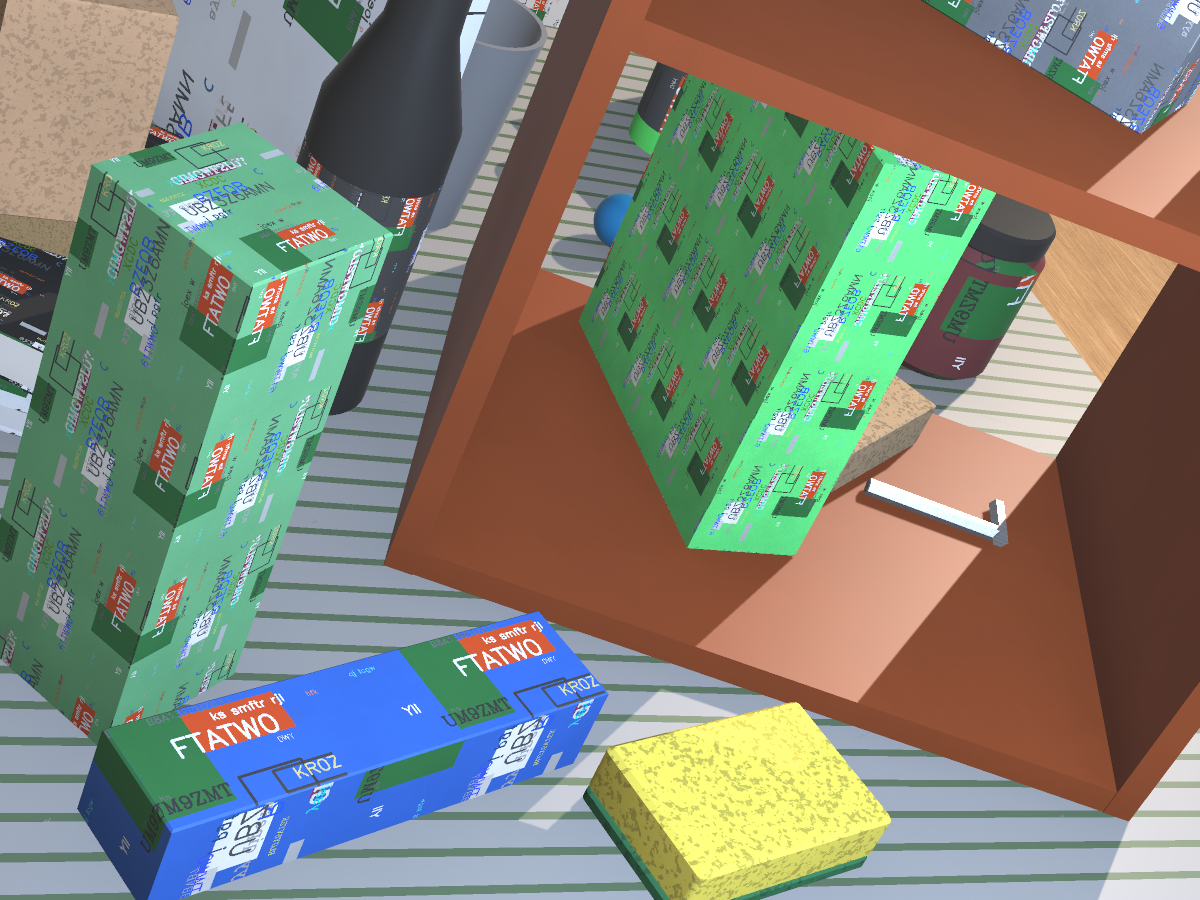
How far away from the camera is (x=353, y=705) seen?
69.9 centimetres

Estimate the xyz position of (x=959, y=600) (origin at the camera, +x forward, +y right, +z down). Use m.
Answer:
(0.933, 0.164, 0.069)

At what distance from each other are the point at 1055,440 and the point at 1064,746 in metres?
0.274

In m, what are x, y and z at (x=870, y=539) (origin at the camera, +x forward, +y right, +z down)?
(0.946, 0.125, 0.041)

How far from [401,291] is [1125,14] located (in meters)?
0.316

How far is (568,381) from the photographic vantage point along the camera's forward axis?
0.957m

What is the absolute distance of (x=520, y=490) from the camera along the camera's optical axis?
0.877 meters

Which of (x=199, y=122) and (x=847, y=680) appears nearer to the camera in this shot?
(x=847, y=680)

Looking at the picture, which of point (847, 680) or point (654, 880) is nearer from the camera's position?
point (654, 880)

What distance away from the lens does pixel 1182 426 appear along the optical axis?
3.044ft

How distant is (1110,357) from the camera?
117.59 inches

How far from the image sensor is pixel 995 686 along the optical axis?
891 millimetres

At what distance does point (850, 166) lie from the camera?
0.797m

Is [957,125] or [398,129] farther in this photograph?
[398,129]

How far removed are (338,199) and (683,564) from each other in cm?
29.4

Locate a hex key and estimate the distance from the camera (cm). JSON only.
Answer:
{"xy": [944, 512], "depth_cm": 97.5}

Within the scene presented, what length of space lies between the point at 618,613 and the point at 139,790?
25.2 cm

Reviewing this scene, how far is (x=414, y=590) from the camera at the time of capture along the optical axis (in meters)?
0.820
